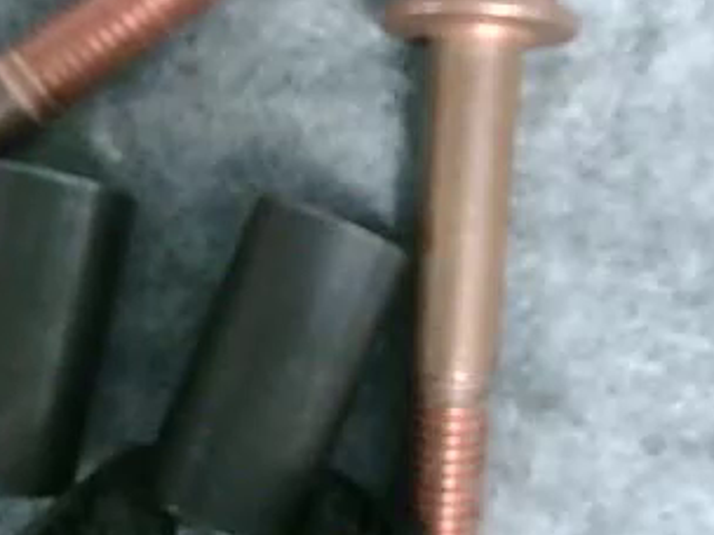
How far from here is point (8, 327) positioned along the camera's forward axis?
108 millimetres

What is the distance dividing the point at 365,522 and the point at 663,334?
0.045 m

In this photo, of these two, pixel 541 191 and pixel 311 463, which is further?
pixel 541 191

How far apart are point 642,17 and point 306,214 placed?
48 mm

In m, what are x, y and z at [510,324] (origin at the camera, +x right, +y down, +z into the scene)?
(0.018, 0.007, 0.127)

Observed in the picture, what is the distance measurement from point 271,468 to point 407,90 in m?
0.048

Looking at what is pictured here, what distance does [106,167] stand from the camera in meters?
0.124

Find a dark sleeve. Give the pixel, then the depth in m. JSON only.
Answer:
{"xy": [287, 348], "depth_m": 0.105}

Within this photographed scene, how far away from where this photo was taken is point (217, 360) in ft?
0.342

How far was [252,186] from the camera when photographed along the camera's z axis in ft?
0.408

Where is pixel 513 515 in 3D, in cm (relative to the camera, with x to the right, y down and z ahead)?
(1.9, 3.0, 12.9)

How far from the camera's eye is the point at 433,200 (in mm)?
117

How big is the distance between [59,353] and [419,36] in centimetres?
5.2

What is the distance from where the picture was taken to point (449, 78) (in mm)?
115

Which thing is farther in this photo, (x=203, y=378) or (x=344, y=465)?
(x=344, y=465)

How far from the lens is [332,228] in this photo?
106 millimetres

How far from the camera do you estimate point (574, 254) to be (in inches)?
5.00

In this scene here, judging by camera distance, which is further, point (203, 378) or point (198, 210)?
point (198, 210)
